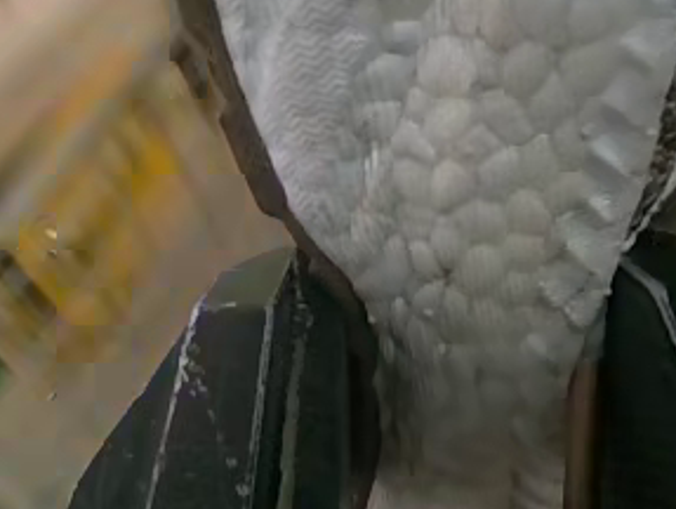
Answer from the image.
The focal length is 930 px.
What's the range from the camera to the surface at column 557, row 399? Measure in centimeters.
It's about 7.8 cm away.
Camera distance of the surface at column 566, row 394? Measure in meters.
It's roughly 0.078 m from the lens.
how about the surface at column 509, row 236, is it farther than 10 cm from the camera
no
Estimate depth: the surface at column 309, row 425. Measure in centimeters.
Its depth is about 6.6 cm.
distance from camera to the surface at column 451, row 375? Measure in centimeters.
Roughly 7.9 cm from the viewpoint.
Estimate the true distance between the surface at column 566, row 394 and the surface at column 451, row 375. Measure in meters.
It comes to 0.010 m.
